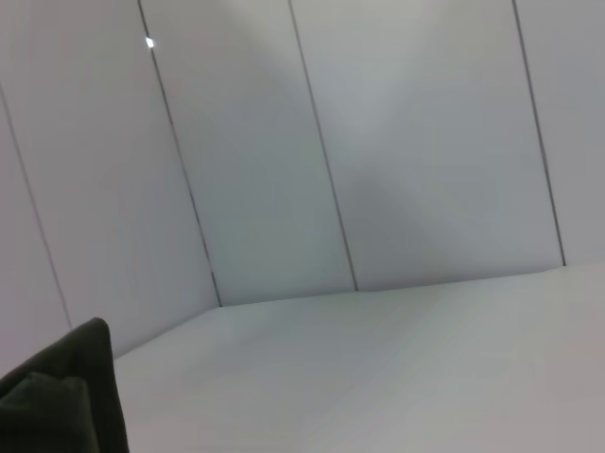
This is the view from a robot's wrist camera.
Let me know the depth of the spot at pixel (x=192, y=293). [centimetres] 132.5 cm
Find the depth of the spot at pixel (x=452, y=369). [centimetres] 67.5 cm
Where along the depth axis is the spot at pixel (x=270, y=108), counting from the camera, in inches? 45.9 in
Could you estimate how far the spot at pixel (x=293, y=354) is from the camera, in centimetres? 87.8 cm
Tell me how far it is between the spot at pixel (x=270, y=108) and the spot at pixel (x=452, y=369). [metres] 0.686 m
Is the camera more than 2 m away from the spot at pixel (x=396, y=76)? no
